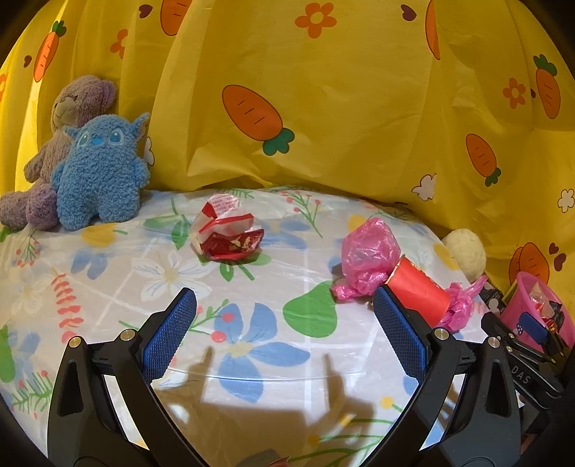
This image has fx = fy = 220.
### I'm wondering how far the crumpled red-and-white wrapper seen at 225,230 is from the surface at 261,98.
26.6 cm.

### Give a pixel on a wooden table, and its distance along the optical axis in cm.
I can't answer that: there isn't a wooden table in the photo.

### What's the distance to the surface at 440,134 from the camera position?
29.9 cm.

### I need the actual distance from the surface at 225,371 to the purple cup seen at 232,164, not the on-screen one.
I can't see the purple cup here.

